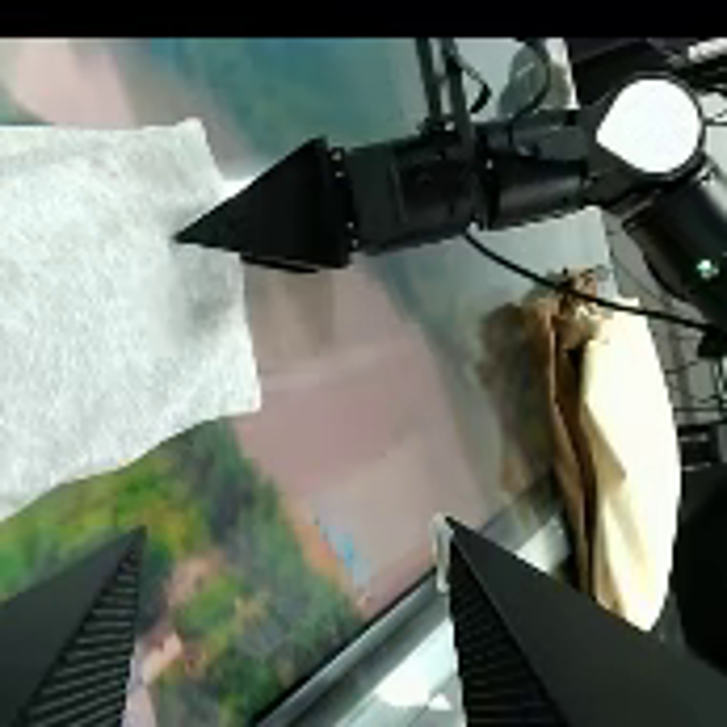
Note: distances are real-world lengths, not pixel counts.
Measured point to point, the spot at x=518, y=279 and the spot at x=384, y=712 are 46.1 centimetres apart.
In camera coordinates, the spot at x=384, y=712 has a depth of 66.0 centimetres.
Between the spot at x=518, y=279 and the spot at x=325, y=598, the one closer to the camera is the spot at x=325, y=598.
From where the picture was taken, the spot at x=443, y=422 is about 80.5 centimetres away.
The real-world distance between the spot at x=363, y=502 and the spot at x=153, y=245 is approximately 26.6 centimetres.
The picture puts the spot at x=153, y=245 at a depth of 49.9 centimetres.
